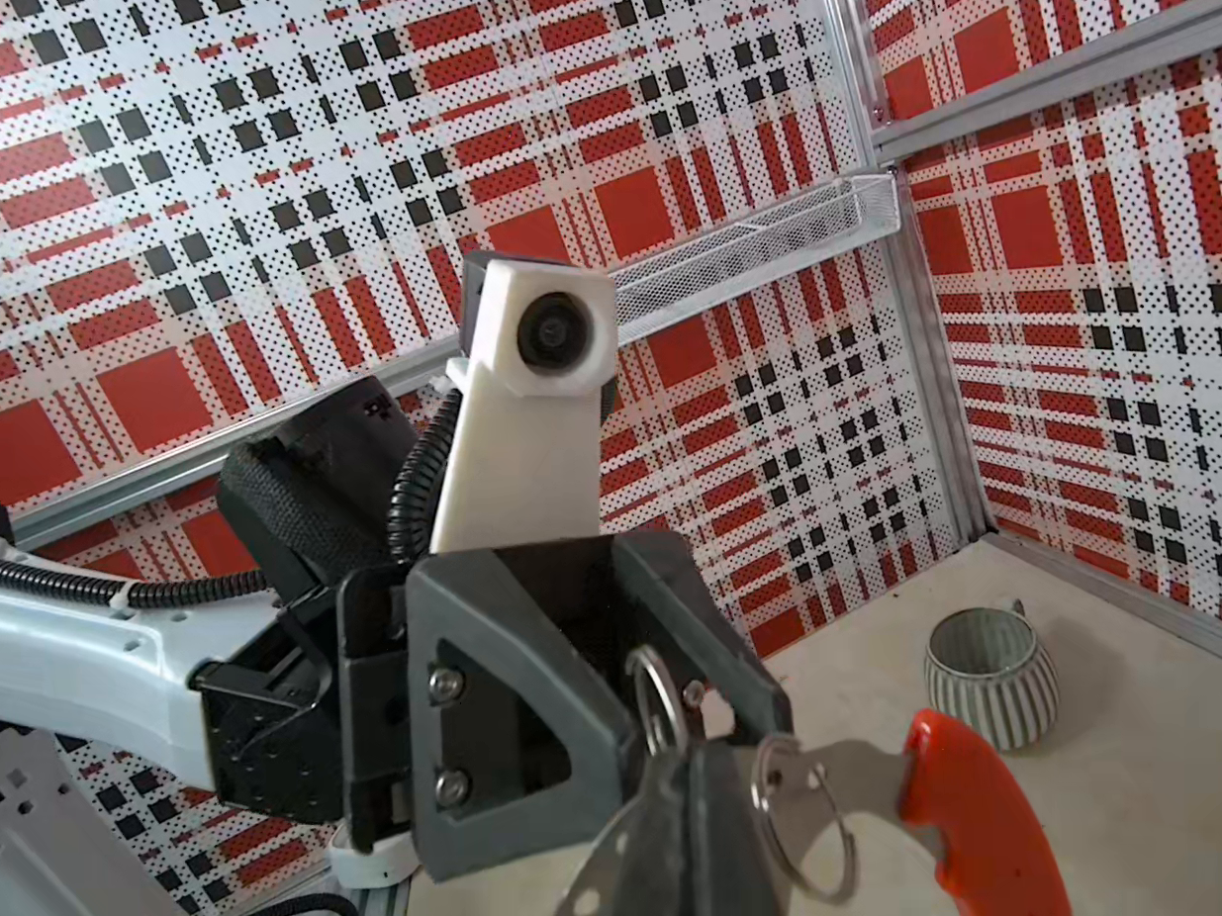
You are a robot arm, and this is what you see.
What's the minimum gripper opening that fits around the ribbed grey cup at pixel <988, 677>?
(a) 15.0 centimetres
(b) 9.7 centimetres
b
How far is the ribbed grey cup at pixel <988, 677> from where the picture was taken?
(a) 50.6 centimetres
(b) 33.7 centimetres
a
